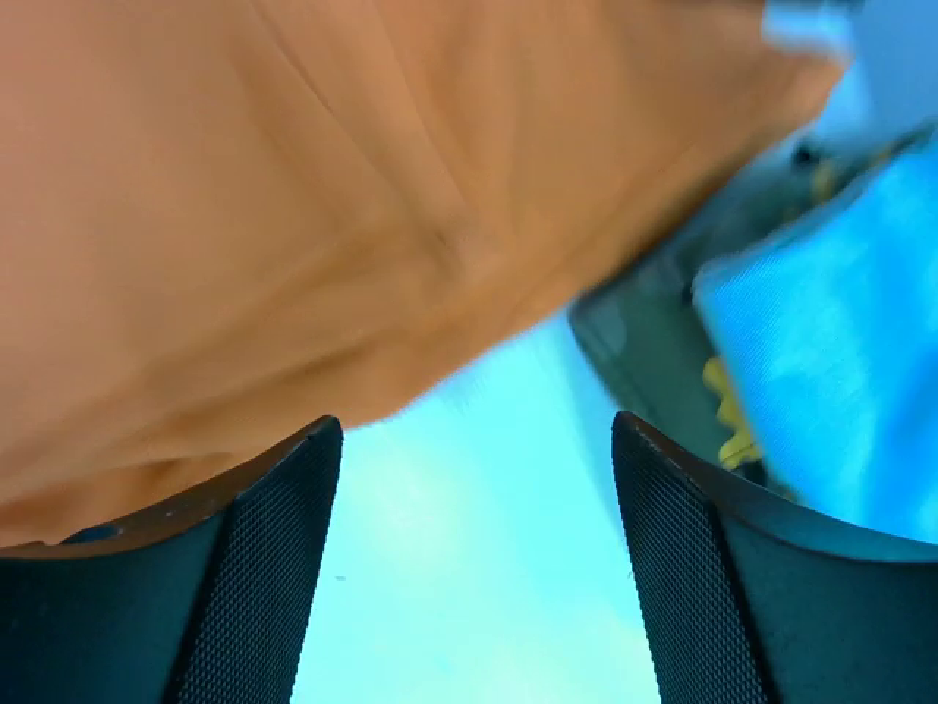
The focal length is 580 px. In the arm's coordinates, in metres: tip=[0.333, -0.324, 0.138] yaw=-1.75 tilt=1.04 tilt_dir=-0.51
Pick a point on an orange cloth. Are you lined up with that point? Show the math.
Orange cloth: pixel (282, 209)
Where the gripper would land if lowered straight down: (338, 414)
Error right in the picture ≈ -0.028 m
Error up in the picture ≈ 0.089 m
Picture right, in the arm's axes = (cos(yaw), sin(yaw)) = (cos(-1.75), sin(-1.75)) = (-0.178, -0.984)
Picture up, in the arm's axes = (-sin(yaw), cos(yaw)) = (0.984, -0.178)
Move = error right * picture right + error up * picture up = -0.028 * (-0.178, -0.984) + 0.089 * (0.984, -0.178) = (0.093, 0.012) m
New position = tip + move = (0.333, -0.324) + (0.093, 0.012) = (0.426, -0.312) m
Length of the move = sqrt(0.093^2 + 0.012^2) = 0.094 m
Lined up (within 0.02 m)? 0.094 >= 0.02, so no
